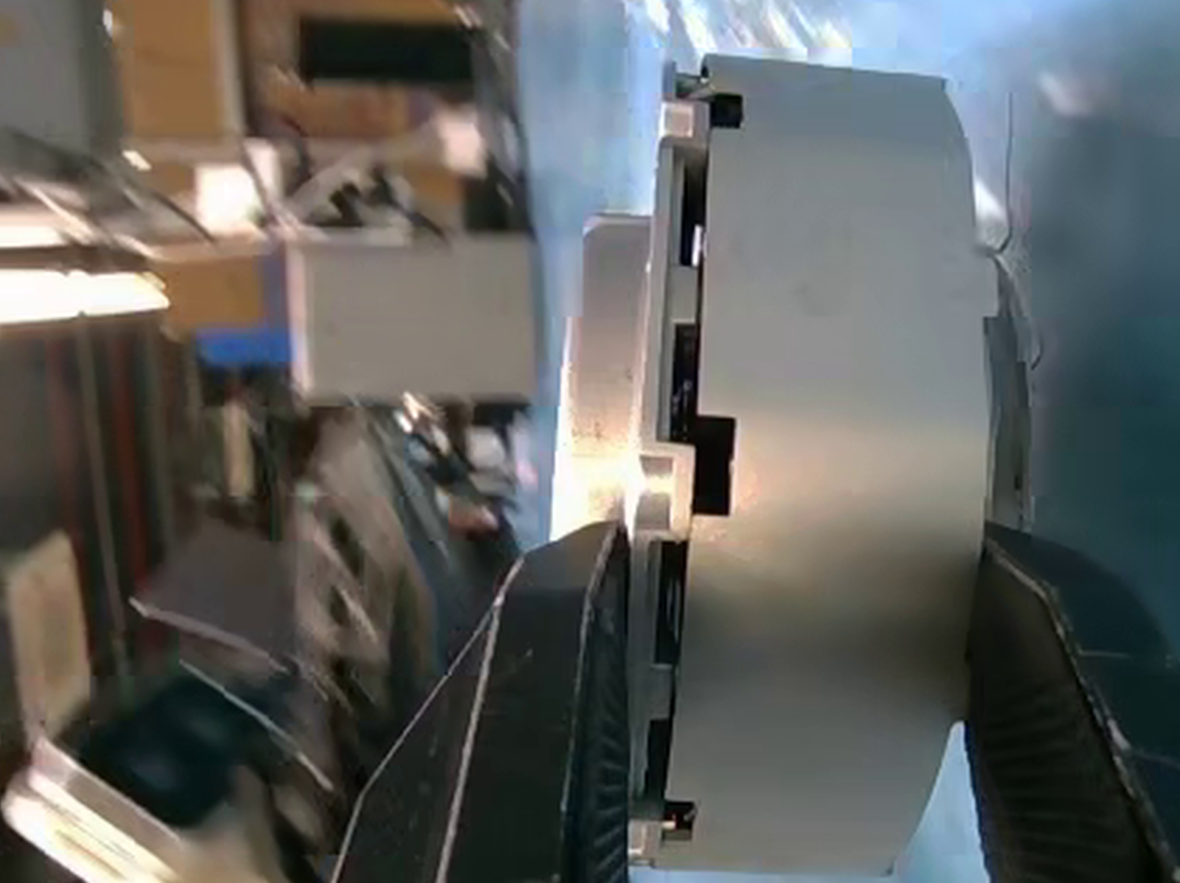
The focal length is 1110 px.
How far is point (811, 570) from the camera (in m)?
0.086
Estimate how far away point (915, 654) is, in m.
0.088
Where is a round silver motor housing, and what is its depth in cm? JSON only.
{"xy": [774, 379], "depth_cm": 8.7}
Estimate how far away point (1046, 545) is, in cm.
8.5
